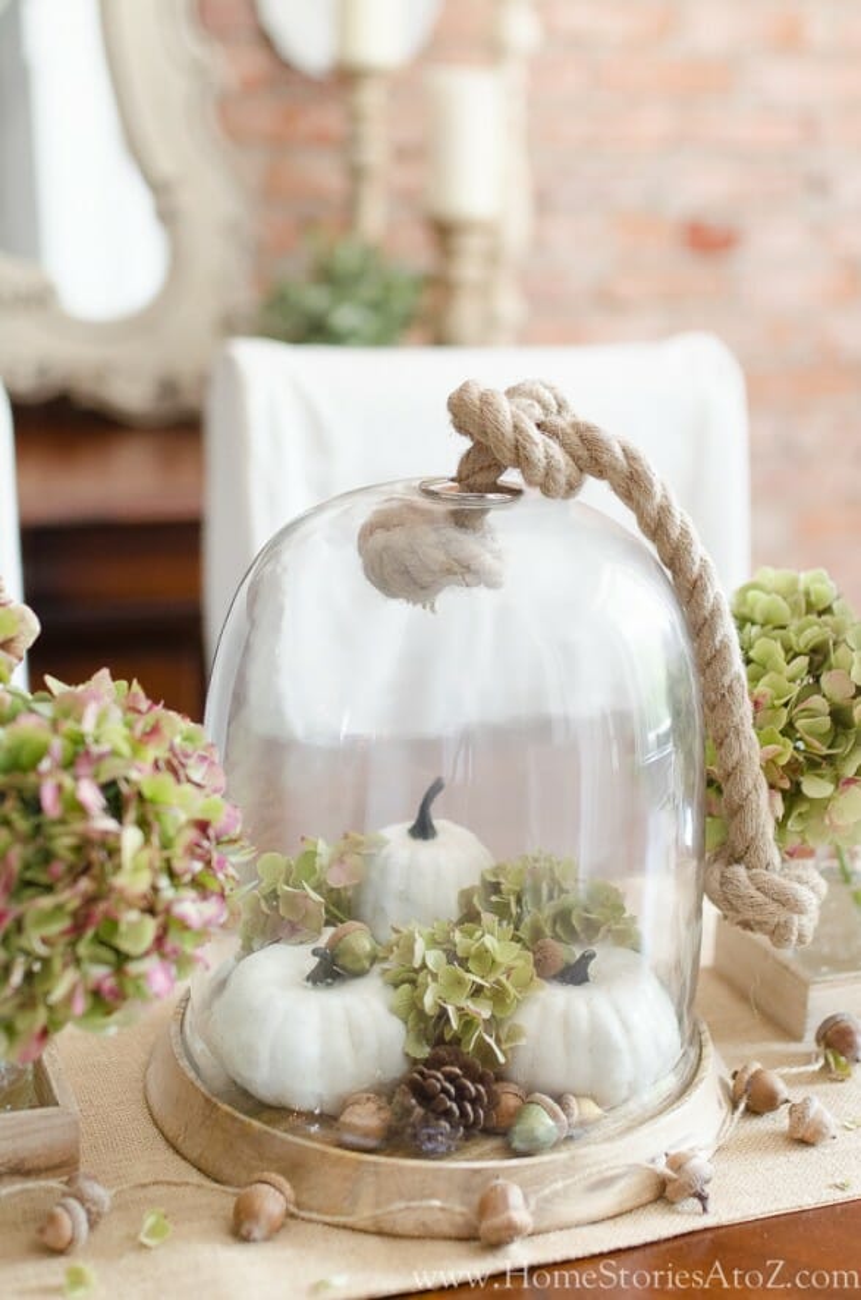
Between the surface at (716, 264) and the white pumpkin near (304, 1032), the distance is 212.1 cm.
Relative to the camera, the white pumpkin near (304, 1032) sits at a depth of 99.2 cm.
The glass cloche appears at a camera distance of 106.7 cm.
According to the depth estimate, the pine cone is 98.6 cm from the camera.
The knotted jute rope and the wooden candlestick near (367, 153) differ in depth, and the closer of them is the knotted jute rope.
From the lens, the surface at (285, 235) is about 270.2 cm away.
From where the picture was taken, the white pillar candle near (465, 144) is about 239.3 cm away.
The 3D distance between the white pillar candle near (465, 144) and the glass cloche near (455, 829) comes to 145.4 cm.
